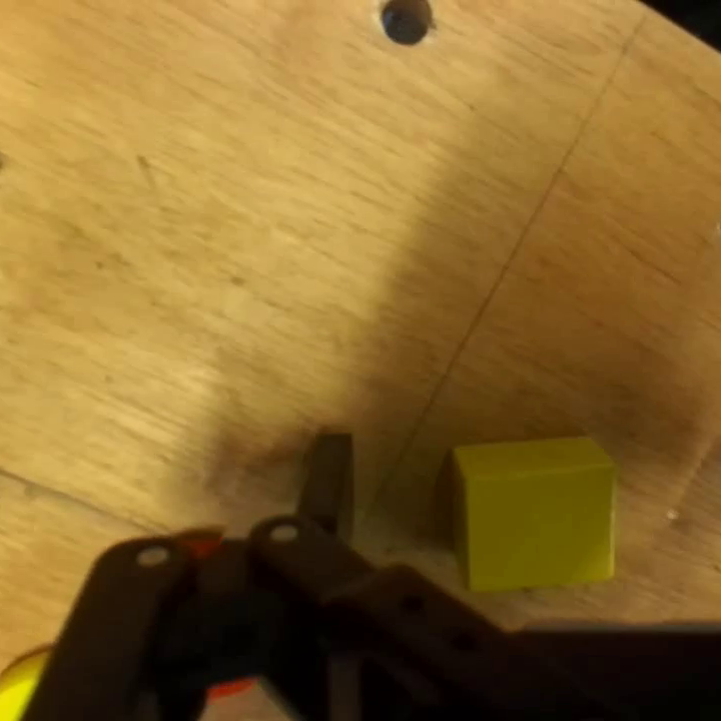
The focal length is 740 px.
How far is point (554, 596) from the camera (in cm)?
16.8
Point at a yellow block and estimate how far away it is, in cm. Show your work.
Location: (536, 526)
Endpoints: (524, 441), (536, 588)
Size in the image = sqrt((536 - 524)^2 + (588 - 441)^2) = 147 px
Real size ≈ 3.0 cm
Distance = focal length * real size / size in the image = 740 * 3.0 / 147 = 15.1 cm
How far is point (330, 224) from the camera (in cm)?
13.8
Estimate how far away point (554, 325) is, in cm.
14.8
